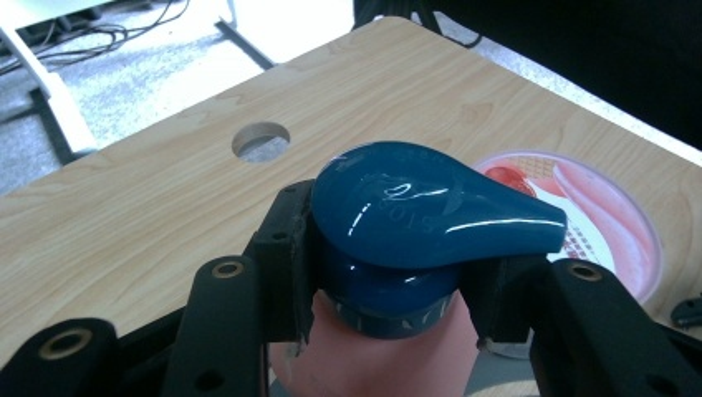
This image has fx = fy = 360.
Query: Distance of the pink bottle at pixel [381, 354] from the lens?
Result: 3.8 inches
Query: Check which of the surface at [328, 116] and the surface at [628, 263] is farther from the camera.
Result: The surface at [328, 116]
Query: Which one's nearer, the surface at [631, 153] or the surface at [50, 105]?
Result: The surface at [631, 153]
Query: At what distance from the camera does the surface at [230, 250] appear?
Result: 9.7 inches
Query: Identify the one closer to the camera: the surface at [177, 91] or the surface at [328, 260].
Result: The surface at [328, 260]
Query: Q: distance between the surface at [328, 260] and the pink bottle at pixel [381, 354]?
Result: 1.2 inches
